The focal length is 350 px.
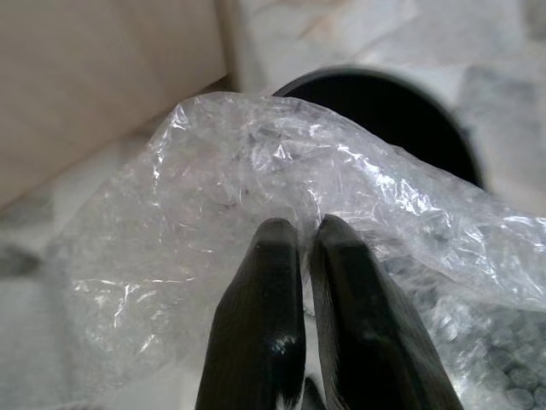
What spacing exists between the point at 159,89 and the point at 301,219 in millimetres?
445

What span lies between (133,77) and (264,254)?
421 millimetres

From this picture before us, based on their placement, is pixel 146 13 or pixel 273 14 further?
pixel 273 14

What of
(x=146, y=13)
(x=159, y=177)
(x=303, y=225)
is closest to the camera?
(x=303, y=225)

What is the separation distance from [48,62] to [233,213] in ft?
1.051

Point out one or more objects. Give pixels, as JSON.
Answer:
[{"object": "crinkled clear plastic wrap", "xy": [256, 171]}]

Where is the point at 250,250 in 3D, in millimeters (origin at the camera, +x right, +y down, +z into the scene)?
(-6, 10, 75)

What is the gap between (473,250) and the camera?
0.113m

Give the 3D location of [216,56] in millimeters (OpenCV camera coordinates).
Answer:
(-85, -205, 483)

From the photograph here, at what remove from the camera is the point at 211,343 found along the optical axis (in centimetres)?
6.0

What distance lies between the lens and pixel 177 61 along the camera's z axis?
1.442ft

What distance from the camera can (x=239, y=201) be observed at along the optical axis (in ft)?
0.381

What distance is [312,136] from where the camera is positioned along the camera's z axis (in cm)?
11.4

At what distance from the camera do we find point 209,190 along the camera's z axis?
0.123 meters

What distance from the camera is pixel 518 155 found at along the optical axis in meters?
0.738

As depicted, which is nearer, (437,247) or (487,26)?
(437,247)

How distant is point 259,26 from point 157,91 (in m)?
0.347

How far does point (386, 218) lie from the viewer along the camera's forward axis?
0.109 m
